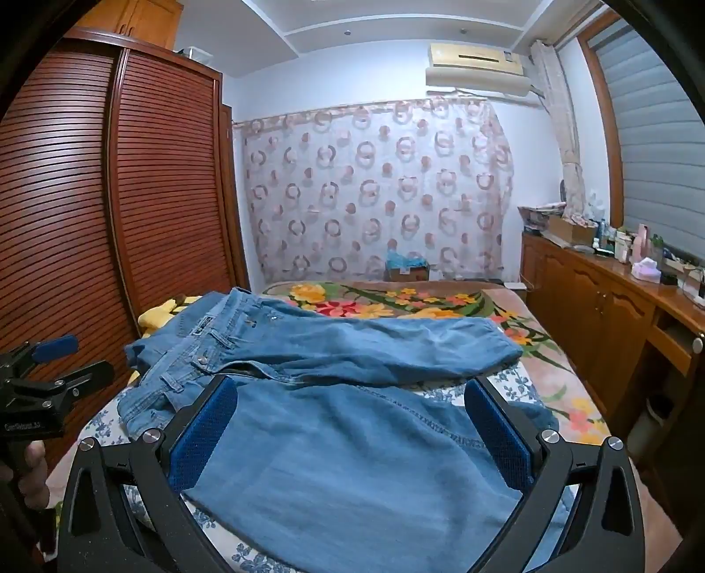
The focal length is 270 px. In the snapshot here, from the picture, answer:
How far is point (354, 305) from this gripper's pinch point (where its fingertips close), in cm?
119.7

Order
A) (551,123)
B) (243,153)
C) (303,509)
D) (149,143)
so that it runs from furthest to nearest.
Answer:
(243,153), (551,123), (149,143), (303,509)

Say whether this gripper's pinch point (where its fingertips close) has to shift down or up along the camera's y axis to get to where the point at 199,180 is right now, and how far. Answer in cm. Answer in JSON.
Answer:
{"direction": "up", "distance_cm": 64.7}

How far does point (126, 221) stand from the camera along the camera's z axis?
739 mm

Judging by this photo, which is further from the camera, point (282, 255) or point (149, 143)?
point (282, 255)

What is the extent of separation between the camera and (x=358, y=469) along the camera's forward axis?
0.799 ft

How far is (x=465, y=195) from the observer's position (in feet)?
5.866

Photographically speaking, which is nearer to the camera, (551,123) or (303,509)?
(303,509)

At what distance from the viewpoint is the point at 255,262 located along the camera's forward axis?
2.378 metres

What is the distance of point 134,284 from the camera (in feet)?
2.642

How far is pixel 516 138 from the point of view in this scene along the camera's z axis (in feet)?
4.945

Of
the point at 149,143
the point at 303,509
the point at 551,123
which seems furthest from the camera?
the point at 551,123

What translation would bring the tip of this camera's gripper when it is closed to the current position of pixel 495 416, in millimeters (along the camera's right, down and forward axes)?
(50, 4, -49)

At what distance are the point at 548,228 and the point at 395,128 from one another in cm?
131.9

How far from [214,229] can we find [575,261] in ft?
6.362

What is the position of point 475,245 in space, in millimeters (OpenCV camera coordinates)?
(962, -428, 1896)

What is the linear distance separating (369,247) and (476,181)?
998 mm

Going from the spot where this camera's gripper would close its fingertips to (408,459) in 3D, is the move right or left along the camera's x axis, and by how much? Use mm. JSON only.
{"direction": "right", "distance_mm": 60}

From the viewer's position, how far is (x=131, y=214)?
753 millimetres

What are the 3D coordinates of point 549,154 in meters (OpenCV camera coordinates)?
(1.564, -1.152, 1.465)

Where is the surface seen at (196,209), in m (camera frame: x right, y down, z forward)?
(-0.748, -0.450, 1.124)

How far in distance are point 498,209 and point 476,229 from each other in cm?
24.1

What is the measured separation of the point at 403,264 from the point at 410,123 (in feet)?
3.601

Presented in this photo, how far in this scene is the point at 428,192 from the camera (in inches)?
73.72

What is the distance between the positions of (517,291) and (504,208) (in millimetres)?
643

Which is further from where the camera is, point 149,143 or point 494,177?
point 494,177

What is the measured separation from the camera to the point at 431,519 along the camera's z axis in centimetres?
17.2
